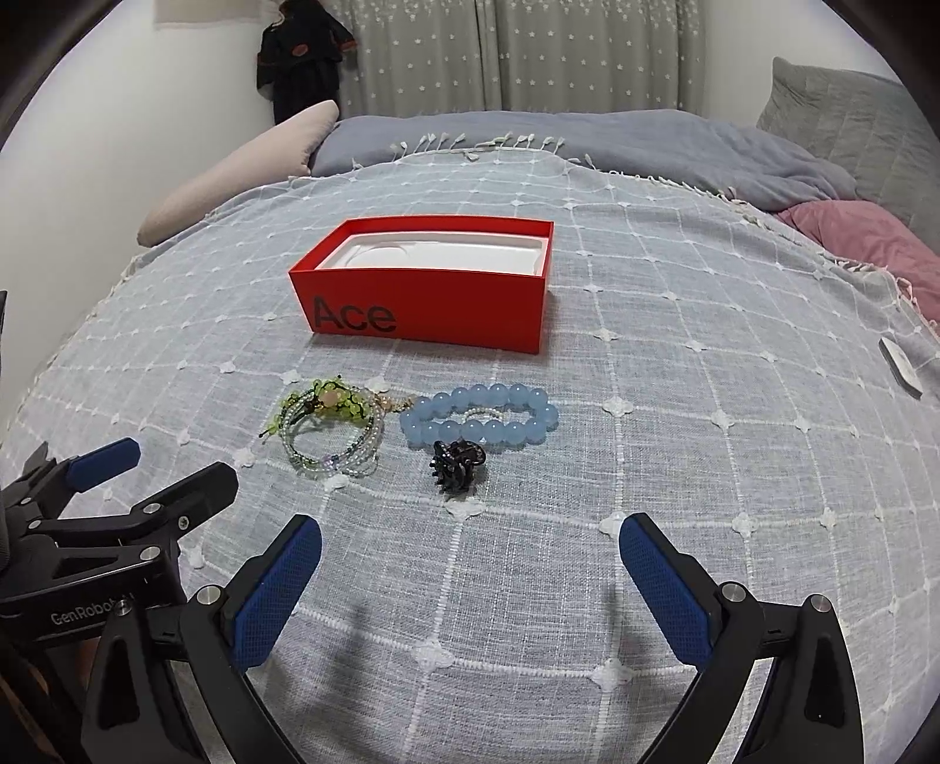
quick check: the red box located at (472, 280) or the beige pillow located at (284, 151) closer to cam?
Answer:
red box
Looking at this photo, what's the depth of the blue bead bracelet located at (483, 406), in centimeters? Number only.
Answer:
20.0
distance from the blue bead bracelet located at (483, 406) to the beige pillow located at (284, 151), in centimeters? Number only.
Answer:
92.5
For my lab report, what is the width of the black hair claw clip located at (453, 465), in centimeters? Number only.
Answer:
2.1
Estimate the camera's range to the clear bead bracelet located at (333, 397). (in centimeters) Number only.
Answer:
19.8
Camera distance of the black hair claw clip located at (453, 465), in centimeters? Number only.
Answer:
16.6
